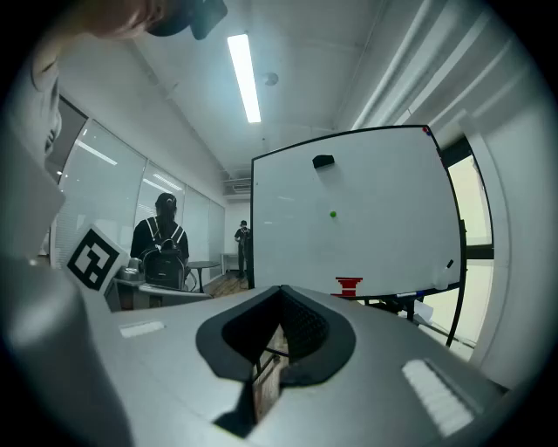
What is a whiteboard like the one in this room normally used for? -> Writing and drawing with markers
For this image, determine the depth of point (x=374, y=201). No need to be exact. -> 57 centimetres
depth of point (x=183, y=198)
No need to be exact. -> 258 centimetres
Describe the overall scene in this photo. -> This is a wide-angle view of a bright indoor room with white walls and a long ceiling light. A large board stands in front of the camera, and people in dark clothes are in the background on the left. Black gripper fingers fill the lower middle of the view, and a square black-and-white marker is on the left.
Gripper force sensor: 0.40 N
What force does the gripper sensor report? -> The gripper sensor reports a force of 0.40 N.
Could you estimate how far the magnet seen at (x=332, y=214) is from the camera? No need to be exact. -> 65 centimetres
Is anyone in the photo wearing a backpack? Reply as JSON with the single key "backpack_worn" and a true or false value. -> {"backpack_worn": true}
